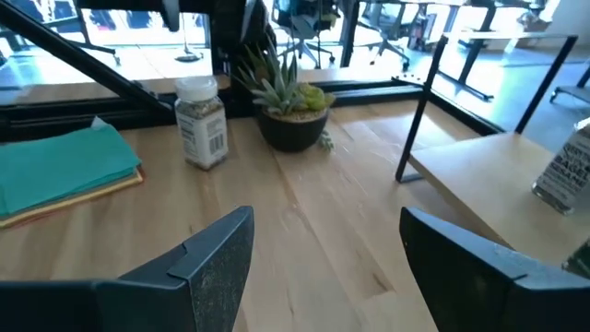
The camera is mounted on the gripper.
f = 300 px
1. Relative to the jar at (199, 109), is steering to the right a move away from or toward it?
away from
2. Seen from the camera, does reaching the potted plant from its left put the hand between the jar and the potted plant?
yes
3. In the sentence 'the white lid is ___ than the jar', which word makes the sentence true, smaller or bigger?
smaller
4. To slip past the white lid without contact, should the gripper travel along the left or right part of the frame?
right
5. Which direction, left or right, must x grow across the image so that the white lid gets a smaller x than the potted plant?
right
